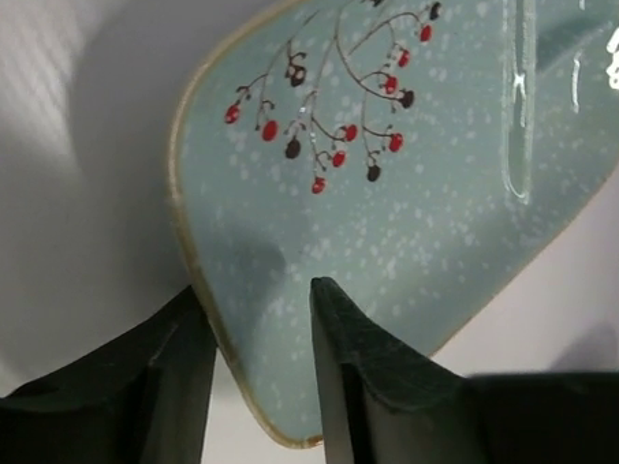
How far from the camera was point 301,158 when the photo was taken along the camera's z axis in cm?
14.3

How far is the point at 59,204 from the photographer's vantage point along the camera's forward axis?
0.372 feet

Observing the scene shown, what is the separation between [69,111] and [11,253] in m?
0.033

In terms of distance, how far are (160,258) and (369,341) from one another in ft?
0.209

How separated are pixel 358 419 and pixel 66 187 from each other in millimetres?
79

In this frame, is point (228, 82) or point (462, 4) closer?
point (228, 82)

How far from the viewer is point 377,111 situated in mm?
155

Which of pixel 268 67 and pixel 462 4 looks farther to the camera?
pixel 462 4

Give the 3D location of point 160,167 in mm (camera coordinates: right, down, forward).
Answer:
(-35, -15, 125)

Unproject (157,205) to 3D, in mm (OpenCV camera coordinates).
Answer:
(-37, -7, 129)

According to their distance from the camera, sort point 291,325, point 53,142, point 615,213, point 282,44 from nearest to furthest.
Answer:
point 53,142, point 282,44, point 291,325, point 615,213

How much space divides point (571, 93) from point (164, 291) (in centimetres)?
17.2

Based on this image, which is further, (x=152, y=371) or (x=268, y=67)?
(x=268, y=67)

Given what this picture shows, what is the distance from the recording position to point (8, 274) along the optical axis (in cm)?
11.1

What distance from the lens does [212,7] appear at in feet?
0.396

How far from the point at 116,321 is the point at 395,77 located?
10.2 centimetres

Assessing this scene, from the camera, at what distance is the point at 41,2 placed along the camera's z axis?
0.098m

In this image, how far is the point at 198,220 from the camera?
12.8 centimetres

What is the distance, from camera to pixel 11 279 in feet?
0.367

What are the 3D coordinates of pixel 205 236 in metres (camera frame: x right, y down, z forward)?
(-0.025, 0.001, 0.130)

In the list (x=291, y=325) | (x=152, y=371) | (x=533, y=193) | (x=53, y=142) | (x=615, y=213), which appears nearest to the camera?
(x=152, y=371)

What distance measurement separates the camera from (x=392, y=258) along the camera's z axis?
0.585 ft
